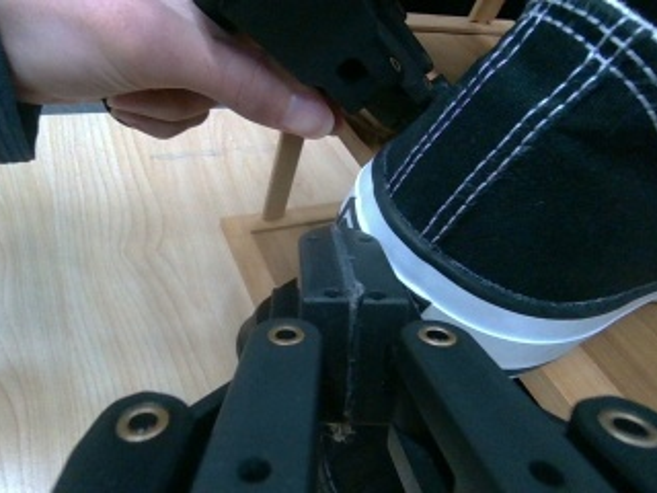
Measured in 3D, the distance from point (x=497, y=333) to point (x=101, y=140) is forty-two centimetres.
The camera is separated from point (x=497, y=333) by fourteen centimetres.
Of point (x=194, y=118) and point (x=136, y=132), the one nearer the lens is point (x=194, y=118).
